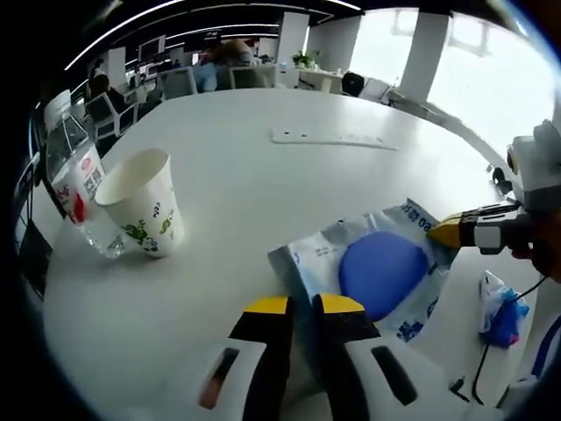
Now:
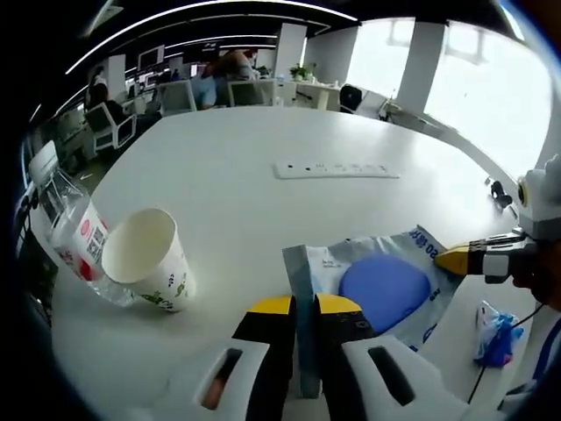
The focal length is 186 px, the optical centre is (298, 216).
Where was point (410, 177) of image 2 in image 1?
[408, 151]
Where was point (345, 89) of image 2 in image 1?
[348, 76]
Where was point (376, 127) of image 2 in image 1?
[376, 107]
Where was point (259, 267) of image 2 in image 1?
[248, 214]
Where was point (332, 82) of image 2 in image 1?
[335, 69]
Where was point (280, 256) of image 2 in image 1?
[270, 205]
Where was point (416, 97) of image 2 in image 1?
[419, 86]
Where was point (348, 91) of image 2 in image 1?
[350, 78]
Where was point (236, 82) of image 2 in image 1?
[237, 67]
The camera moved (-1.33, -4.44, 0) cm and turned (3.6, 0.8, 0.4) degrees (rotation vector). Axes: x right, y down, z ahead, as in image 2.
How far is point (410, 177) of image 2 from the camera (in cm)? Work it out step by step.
Same point in image 1: (408, 151)
Lens distortion: too large to triangulate
Depth by eye ≈ 41.1 cm
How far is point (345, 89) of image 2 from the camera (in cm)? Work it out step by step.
Same point in image 1: (348, 76)
Lens distortion: too large to triangulate
Depth by eye ≈ 189.2 cm
